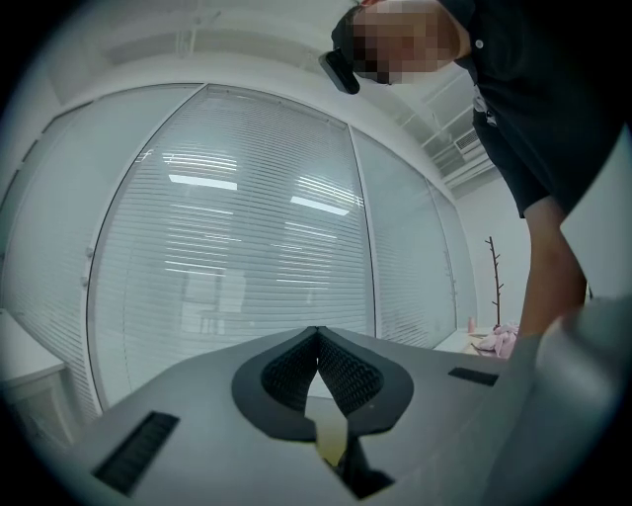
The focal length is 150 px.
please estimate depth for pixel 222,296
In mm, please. 394
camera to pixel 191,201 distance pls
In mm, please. 407
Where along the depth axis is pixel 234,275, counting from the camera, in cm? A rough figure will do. 42
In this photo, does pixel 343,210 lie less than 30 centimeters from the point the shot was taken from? No
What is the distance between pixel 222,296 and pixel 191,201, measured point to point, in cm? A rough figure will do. 35
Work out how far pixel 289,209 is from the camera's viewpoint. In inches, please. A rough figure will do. 22
